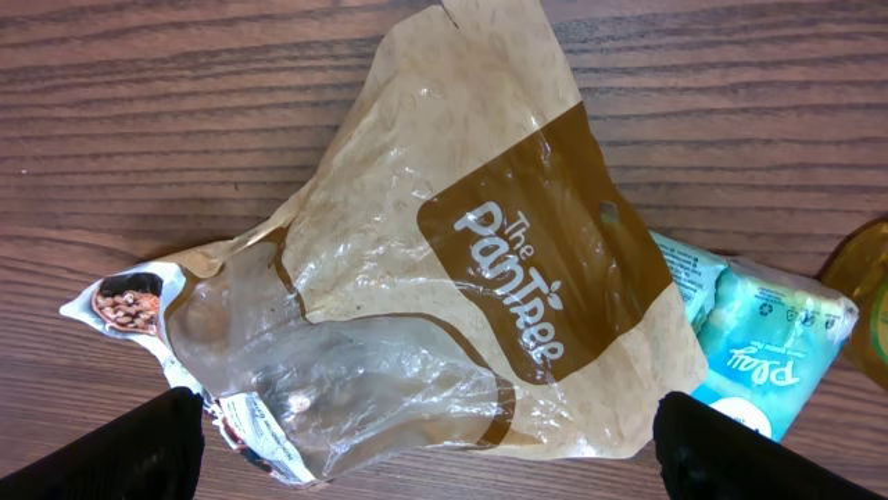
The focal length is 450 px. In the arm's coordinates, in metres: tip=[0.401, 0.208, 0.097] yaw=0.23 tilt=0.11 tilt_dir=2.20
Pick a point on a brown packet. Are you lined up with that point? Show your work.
Brown packet: pixel (441, 310)
Where the gripper would land: (446, 313)
Offset right in the image ≈ -0.002 m
Offset up in the image ≈ 0.000 m
Image right, in the arm's axes = (cos(yaw), sin(yaw)) = (cos(0.23), sin(0.23)) = (0.974, 0.228)
Image up, in the arm's axes = (-sin(yaw), cos(yaw)) = (-0.228, 0.974)
Move = offset right × image right + offset up × image up = -0.002 × (0.974, 0.228) + 0.000 × (-0.228, 0.974) = (-0.002, 0.000) m
Target = tip + move = (0.401, 0.208) + (-0.002, 0.000) = (0.399, 0.208) m
Length of the move = √((-0.002)² + 0.000²) = 0.002 m
Lined up (within 0.02 m)? 0.002 < 0.02, so yes
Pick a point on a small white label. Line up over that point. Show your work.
Small white label: pixel (251, 421)
Where the gripper would land: (446, 313)
Offset right in the image ≈ -0.082 m
Offset up in the image ≈ -0.066 m
Image right, in the arm's axes = (cos(yaw), sin(yaw)) = (cos(0.23), sin(0.23)) = (0.974, 0.228)
Image up, in the arm's axes = (-sin(yaw), cos(yaw)) = (-0.228, 0.974)
Move = offset right × image right + offset up × image up = -0.082 × (0.974, 0.228) + (-0.066) × (-0.228, 0.974) = (-0.065, -0.083) m
Target = tip + move = (0.401, 0.208) + (-0.065, -0.083) = (0.336, 0.125) m
Length of the move = √((-0.065)² + (-0.083)²) = 0.105 m
Lined up before the move (within 0.02 m)? 0.105 ≥ 0.02, so no
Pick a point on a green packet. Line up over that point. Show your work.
Green packet: pixel (772, 321)
Where the gripper would land: (446, 313)
Offset right in the image ≈ 0.116 m
Offset up in the image ≈ -0.013 m
Image right, in the arm's axes = (cos(yaw), sin(yaw)) = (cos(0.23), sin(0.23)) = (0.974, 0.228)
Image up, in the arm's axes = (-sin(yaw), cos(yaw)) = (-0.228, 0.974)
Move = offset right × image right + offset up × image up = 0.116 × (0.974, 0.228) + (-0.013) × (-0.228, 0.974) = (0.116, 0.014) m
Target = tip + move = (0.401, 0.208) + (0.116, 0.014) = (0.517, 0.222) m
Length of the move = √(0.116² + 0.014²) = 0.117 m
Lined up before the move (within 0.02 m)? 0.117 ≥ 0.02, so no
